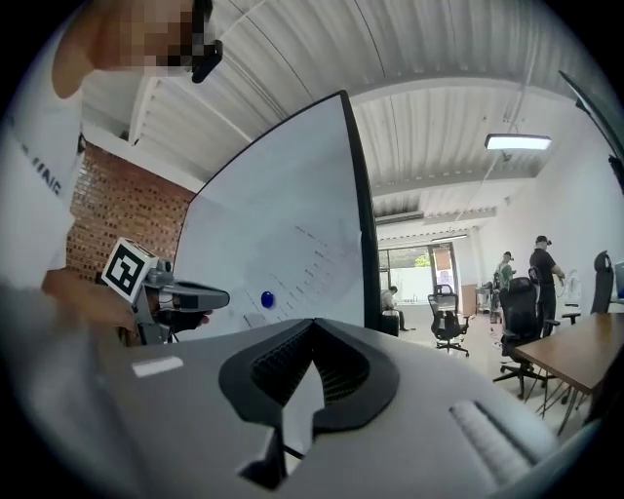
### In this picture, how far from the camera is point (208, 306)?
0.6 ft

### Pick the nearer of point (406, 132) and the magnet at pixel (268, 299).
The magnet at pixel (268, 299)

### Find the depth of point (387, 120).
4.1 ft

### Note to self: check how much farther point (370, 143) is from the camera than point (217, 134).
1.1 ft

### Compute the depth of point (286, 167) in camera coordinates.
1.0 ft

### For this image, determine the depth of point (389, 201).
8.6 ft

